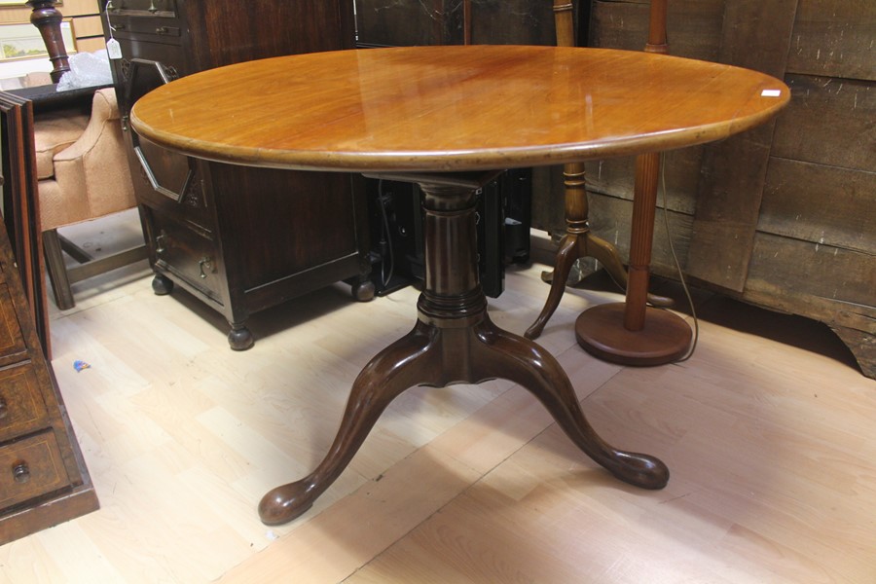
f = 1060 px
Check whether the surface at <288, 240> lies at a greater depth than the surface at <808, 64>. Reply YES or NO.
YES.
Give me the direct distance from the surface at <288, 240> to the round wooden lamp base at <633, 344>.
About 0.86 m apart.
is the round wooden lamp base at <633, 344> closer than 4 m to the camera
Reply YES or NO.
YES.
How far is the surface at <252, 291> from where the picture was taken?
The depth is 2.53 m.
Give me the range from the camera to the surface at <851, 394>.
The depth is 2.28 m.
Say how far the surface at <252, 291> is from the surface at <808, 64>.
About 1.34 m, straight-line.
